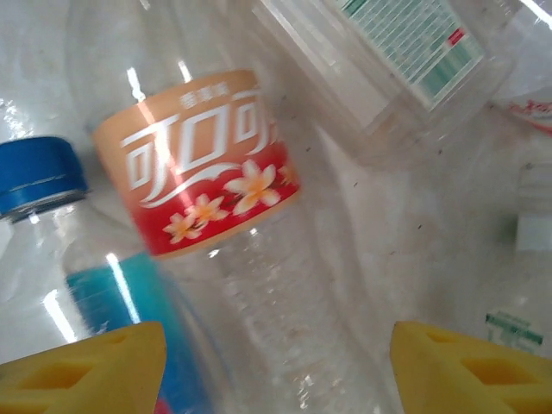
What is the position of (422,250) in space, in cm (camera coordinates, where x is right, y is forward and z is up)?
(7.8, 18.0, -2.1)

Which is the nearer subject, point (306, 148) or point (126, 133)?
point (126, 133)

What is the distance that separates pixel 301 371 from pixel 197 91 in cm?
14.9

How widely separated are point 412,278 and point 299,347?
0.070 meters

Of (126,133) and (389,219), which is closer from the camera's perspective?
(126,133)

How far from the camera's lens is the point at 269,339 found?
0.567 feet

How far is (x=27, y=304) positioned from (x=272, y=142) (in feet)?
0.447

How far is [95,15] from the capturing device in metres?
0.142

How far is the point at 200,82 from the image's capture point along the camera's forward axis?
9.6 centimetres

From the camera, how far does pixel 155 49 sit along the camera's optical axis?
14.7 centimetres

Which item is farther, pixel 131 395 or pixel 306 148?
pixel 306 148

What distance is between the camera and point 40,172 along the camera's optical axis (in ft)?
0.358

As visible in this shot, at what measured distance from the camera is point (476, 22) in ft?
0.361

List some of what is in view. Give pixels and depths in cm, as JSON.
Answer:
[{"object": "blue-capped bottle", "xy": [34, 177], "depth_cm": 10.8}]

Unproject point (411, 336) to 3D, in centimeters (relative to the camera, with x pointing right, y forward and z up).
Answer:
(3.3, 8.1, -3.0)

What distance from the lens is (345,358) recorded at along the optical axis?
181mm

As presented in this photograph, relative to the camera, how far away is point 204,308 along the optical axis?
0.165 meters

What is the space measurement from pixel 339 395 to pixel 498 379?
0.131 m
